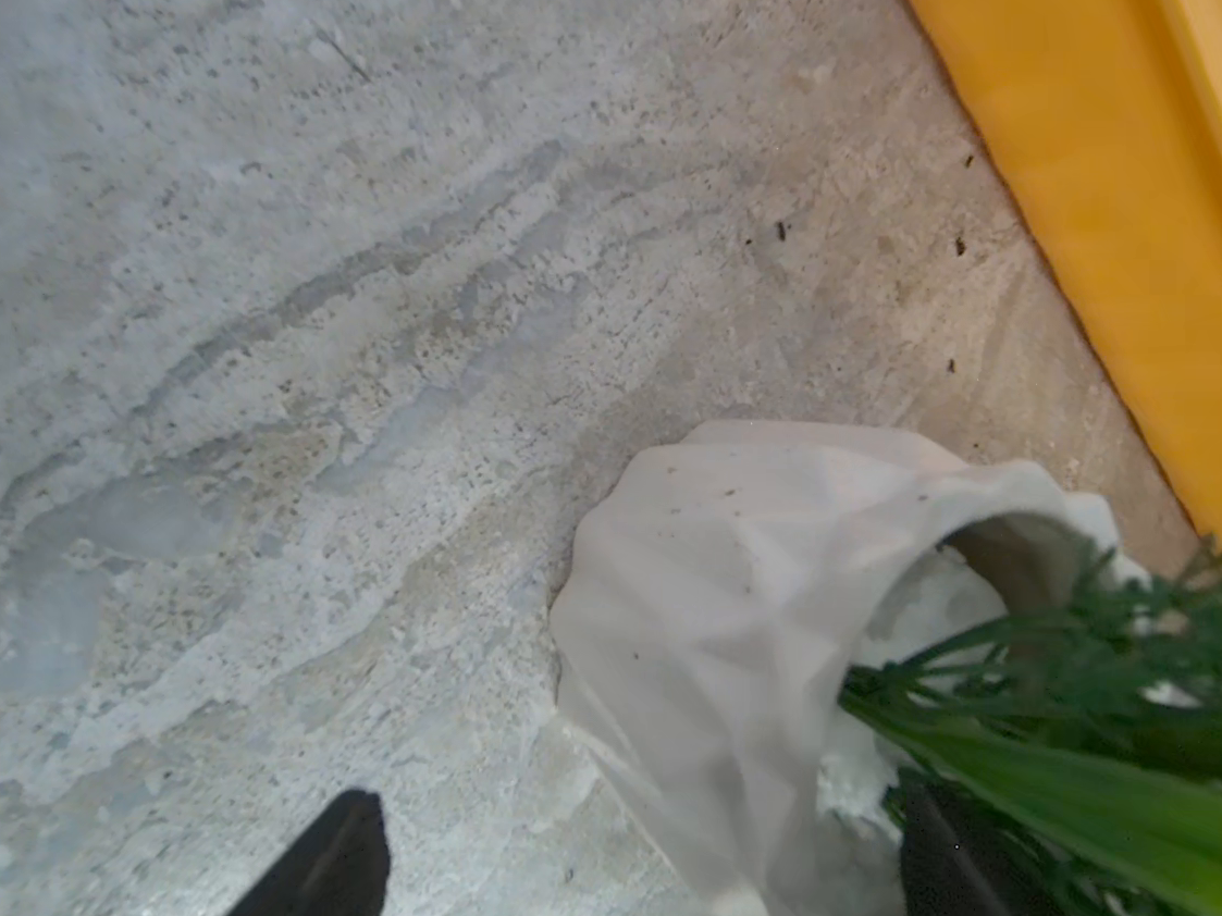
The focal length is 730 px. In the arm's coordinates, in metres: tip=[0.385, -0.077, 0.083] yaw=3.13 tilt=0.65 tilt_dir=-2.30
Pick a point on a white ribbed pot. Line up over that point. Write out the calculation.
White ribbed pot: at (738, 598)
Going straight down, the gripper lands at: (509, 658)
Gap right in the image ≈ 0.017 m
Gap up in the image ≈ 0.024 m
Image right, in the arm's axes = (cos(yaw), sin(yaw)) = (cos(3.13), sin(3.13)) = (-1.000, 0.012)
Image up, in the arm's axes = (-sin(yaw), cos(yaw)) = (-0.012, -1.000)
Move = gap right * image right + gap up * image up = 0.017 * (-1.000, 0.012) + 0.024 * (-0.012, -1.000) = (-0.017, -0.024) m
New position = tip + move = (0.385, -0.077) + (-0.017, -0.024) = (0.368, -0.101) m
Distance to move = sqrt((-0.017)^2 + (-0.024)^2) = 0.029 m
Lined up to begin with (within 0.02 m)? 0.029 >= 0.02, so no
